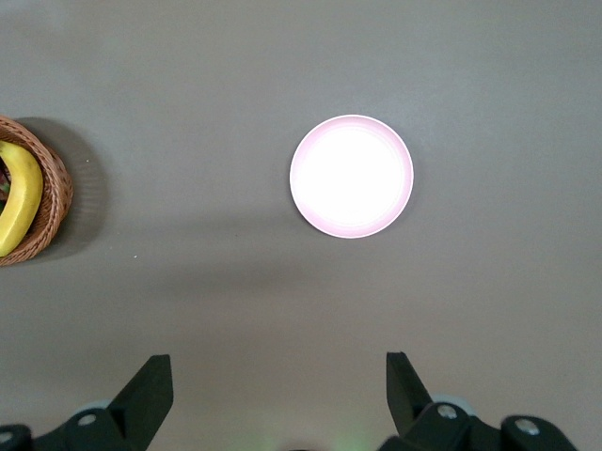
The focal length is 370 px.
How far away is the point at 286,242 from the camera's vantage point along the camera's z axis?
63.0 cm

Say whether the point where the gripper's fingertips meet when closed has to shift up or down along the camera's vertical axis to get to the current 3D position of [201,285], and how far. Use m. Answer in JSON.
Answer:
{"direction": "down", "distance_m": 0.045}

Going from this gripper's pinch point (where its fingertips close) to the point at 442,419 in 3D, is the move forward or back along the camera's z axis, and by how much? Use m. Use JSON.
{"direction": "back", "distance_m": 0.064}

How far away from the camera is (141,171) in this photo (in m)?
0.625

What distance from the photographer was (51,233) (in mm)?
584

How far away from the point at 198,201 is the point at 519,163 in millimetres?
535

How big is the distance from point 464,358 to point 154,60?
73.5cm

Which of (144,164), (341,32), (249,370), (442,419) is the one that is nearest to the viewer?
(442,419)

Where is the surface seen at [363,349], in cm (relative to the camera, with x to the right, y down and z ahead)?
(10.8, 21.9, 65.2)

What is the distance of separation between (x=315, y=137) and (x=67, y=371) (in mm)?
650

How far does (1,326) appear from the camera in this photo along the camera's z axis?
693 mm

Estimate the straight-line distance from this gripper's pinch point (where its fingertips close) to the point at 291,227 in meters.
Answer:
0.464

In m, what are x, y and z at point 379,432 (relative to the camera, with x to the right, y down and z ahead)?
(0.143, 0.387, 0.678)

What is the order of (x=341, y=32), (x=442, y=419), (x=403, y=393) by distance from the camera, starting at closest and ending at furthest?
(x=442, y=419)
(x=403, y=393)
(x=341, y=32)

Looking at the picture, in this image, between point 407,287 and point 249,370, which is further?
point 249,370

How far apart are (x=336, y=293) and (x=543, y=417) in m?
0.440

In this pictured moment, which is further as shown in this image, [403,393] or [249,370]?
[249,370]

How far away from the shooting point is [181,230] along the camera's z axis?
0.638 meters

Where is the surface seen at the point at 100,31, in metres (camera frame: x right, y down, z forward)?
(-0.333, -0.321, 0.590)

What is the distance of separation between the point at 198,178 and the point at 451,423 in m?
0.582

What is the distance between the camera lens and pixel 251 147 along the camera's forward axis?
1.987 feet

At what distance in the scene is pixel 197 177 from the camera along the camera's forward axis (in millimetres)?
620

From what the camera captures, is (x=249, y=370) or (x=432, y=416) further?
(x=249, y=370)

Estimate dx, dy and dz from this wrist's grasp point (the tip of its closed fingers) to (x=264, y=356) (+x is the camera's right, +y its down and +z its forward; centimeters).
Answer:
(-6.0, 17.9, 50.4)

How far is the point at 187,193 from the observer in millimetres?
626

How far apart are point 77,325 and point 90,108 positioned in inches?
15.75

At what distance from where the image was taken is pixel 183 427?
70.3 cm
